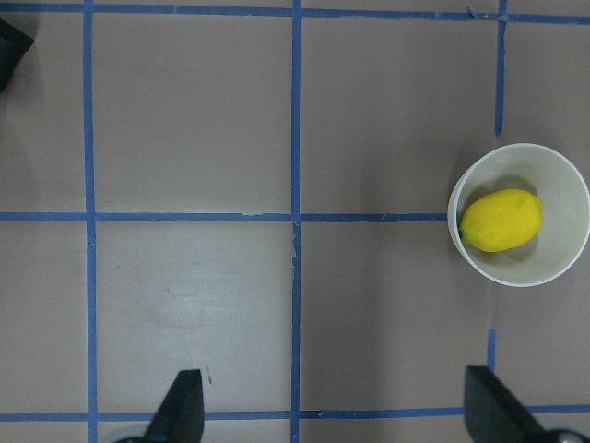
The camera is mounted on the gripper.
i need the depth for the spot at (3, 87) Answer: 482 millimeters
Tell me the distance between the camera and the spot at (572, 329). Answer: 528 millimeters
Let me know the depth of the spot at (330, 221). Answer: 507 millimeters
